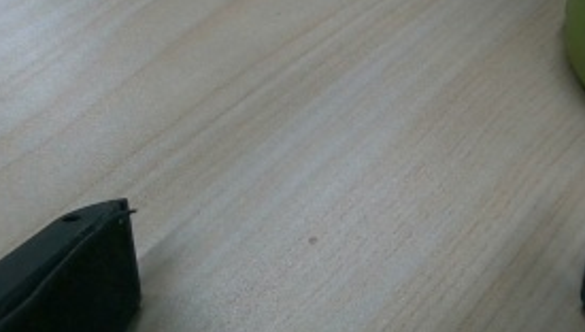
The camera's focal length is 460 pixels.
Does the spot at <1, 43> or the spot at <330, 243> sit farther from the camera? Reply in plain English. Answer: The spot at <1, 43> lies farther out.
Find the distance between the spot at <88, 305> and the camera. Reply in plain English. Answer: Around 6.9 cm.
The spot at <262, 281> vs the spot at <239, 56>: is the first one farther from the camera? Answer: no
what depth is the spot at <500, 156> at
Reply in plain English. Answer: Estimated at 11.0 cm.
What is the distance between the camera and the spot at <20, 164>? Reply in plain English. Answer: Around 11.6 cm.
Please estimate how far the spot at <330, 243> lies from the spot at <262, 281>. Reply in plain English. Answer: About 1.7 cm apart.
